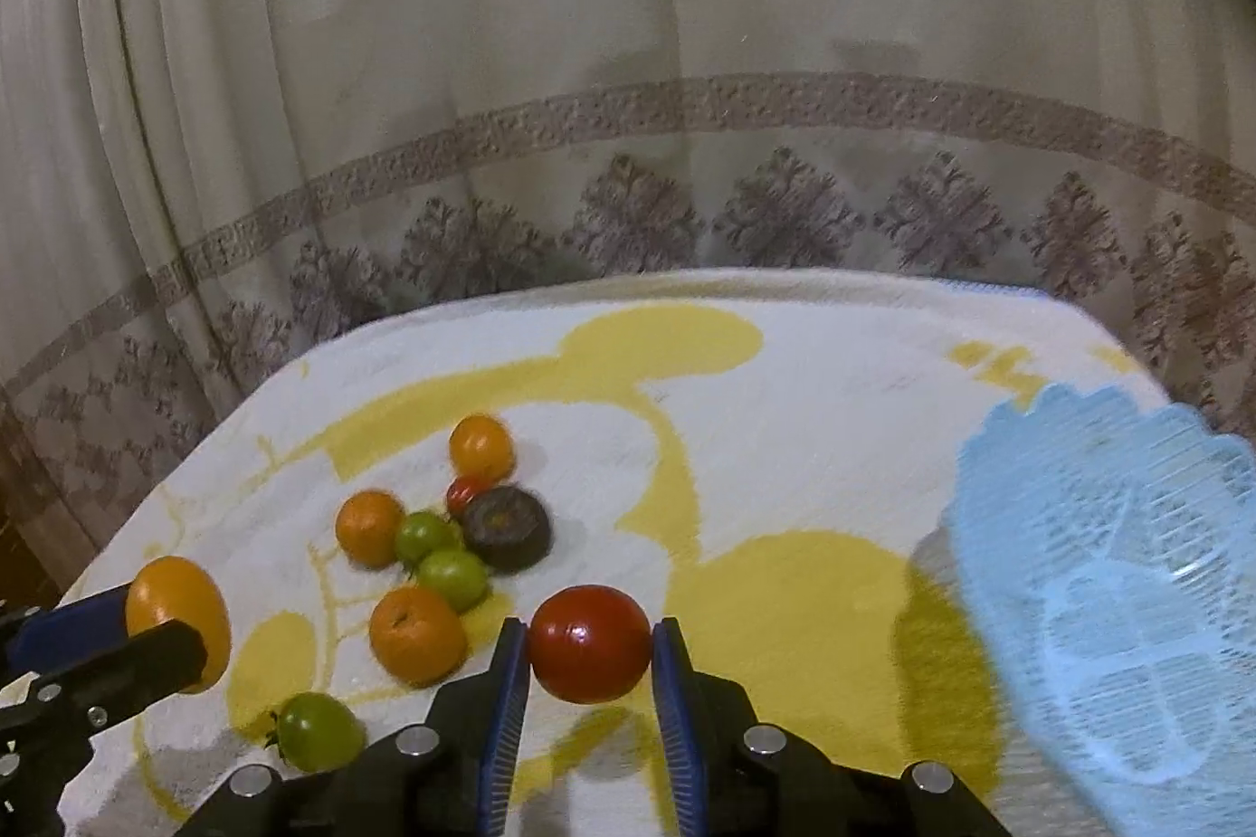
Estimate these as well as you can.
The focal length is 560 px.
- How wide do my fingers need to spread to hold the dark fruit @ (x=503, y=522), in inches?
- 1.6 inches.
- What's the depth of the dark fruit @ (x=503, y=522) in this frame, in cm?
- 24.9 centimeters.
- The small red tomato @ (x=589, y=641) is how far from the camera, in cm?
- 11.9 centimeters.
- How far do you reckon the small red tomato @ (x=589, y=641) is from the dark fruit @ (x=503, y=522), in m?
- 0.136 meters.
